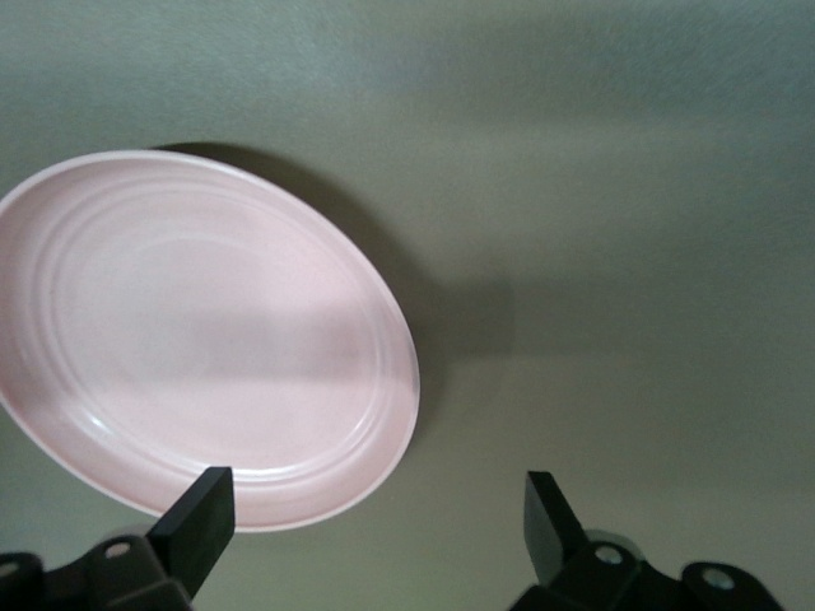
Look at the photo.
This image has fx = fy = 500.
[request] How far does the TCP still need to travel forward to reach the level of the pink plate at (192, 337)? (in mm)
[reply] 70
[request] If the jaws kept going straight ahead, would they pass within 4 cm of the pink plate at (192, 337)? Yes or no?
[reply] No.
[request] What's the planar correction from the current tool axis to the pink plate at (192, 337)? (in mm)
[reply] left 92; up 44
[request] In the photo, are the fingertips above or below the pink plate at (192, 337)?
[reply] Below.
